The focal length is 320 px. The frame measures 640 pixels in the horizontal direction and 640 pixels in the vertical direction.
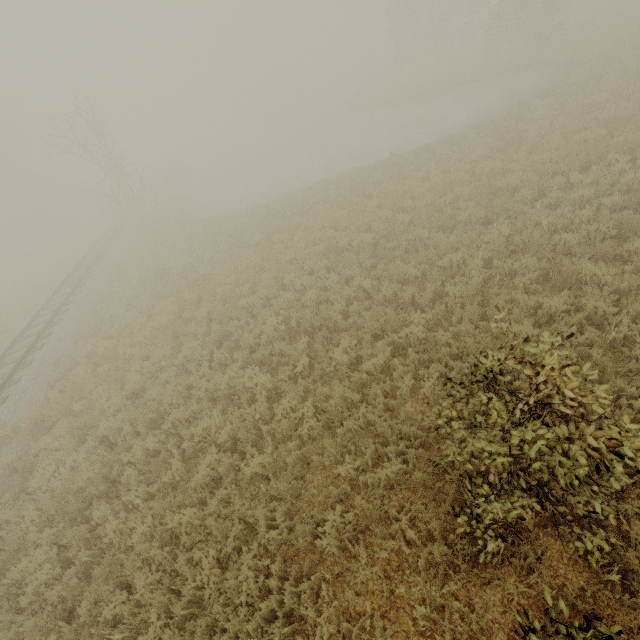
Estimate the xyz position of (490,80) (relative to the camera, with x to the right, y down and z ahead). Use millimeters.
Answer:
(12280, -17249, 23047)

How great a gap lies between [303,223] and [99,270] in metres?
13.4

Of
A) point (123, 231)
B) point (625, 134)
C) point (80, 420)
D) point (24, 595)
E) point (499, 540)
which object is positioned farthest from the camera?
point (123, 231)

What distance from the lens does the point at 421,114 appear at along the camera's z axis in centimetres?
2298

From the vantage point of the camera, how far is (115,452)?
778 centimetres

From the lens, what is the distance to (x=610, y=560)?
339cm

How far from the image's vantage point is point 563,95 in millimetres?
13906

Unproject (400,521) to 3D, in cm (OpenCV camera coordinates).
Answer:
(119, 298, 473)

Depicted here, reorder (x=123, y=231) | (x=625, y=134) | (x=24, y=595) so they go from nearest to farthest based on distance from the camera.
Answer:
(x=24, y=595), (x=625, y=134), (x=123, y=231)

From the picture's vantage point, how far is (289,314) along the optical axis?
9.43 meters

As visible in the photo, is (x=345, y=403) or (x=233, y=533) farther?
(x=345, y=403)

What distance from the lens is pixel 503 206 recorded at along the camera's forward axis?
8883 millimetres

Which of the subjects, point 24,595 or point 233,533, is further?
point 24,595

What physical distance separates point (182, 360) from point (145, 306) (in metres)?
5.21

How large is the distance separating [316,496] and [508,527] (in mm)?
2831

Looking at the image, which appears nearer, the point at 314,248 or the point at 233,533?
the point at 233,533

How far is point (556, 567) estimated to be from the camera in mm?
3822

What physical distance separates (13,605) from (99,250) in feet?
74.9

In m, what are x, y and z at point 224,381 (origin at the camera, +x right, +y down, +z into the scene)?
(-2.27, 1.46, 7.60)

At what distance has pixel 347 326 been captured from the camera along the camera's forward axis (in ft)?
27.0
